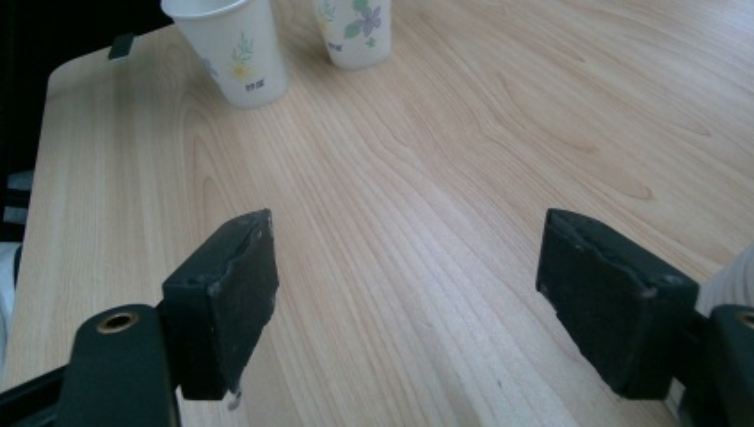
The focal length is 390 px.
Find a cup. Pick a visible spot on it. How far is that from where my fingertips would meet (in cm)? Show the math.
Where the fingertips would meet: at (406, 242), depth ≈ 11.2 cm
Cup: at (354, 20), depth ≈ 28.2 cm
Ahead = object depth - fingertip depth = 28.2 - 11.2 = 17.0 cm
Right of the fingertips ≈ -2.4 cm
Down from the fingertips ≈ -15.0 cm
Total distance = sqrt(ahead^2 + right^2 + down^2) = sqrt(17.0^2 + (-2.4)^2 + (-15.0)^2) = 22.8 cm
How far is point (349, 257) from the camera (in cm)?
21.3
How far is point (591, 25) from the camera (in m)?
0.312
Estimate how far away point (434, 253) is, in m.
0.207
